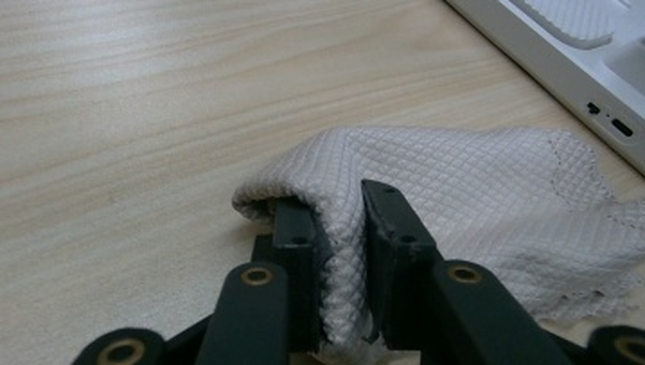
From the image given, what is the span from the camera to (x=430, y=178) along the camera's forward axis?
4.43 inches

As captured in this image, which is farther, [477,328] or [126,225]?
[126,225]

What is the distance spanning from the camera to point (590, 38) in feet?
0.575

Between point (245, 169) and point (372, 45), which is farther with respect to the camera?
point (372, 45)

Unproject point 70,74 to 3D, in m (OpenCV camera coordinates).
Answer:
(-0.090, -0.039, 0.135)

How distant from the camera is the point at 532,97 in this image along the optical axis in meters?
0.180

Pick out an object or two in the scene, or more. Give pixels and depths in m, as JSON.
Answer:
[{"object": "cloth", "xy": [466, 207], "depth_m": 0.114}]

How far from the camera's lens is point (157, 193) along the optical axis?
0.116 metres

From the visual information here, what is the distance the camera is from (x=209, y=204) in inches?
4.62

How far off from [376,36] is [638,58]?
0.355 ft

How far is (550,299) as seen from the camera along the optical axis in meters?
0.100

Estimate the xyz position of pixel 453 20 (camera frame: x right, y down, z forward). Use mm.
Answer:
(68, -84, 205)

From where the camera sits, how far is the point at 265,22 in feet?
0.570

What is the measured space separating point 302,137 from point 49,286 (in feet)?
0.287

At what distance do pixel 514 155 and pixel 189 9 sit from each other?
0.144 metres

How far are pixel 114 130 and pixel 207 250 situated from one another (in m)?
0.054

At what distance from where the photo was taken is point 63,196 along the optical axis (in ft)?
0.357

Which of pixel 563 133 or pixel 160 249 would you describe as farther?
pixel 563 133
